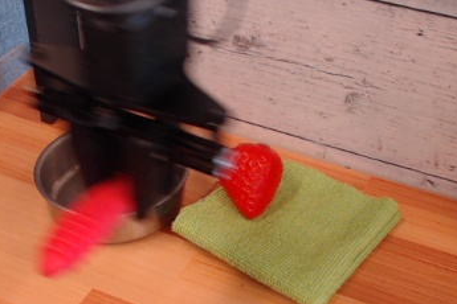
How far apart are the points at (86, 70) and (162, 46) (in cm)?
3.3
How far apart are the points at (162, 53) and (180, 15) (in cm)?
1.8
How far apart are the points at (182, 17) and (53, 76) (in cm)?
6.2
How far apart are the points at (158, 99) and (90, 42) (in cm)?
3.6
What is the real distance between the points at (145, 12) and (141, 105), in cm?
4.3
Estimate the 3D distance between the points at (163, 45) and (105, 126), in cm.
4.9
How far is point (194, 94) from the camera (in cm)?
34.1
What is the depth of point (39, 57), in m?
0.36
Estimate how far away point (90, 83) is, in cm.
33.9
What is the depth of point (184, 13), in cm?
33.8
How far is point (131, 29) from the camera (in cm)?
30.8
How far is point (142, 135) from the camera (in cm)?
35.3
